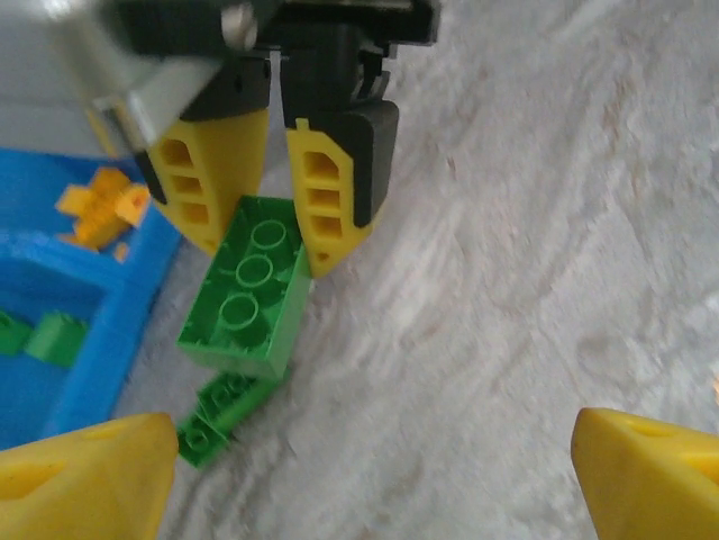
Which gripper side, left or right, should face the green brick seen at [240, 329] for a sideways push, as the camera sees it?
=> left
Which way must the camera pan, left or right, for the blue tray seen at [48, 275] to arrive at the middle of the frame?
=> left
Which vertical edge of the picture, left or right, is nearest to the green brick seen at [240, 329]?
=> left
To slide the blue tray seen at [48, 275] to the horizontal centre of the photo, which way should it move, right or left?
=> right
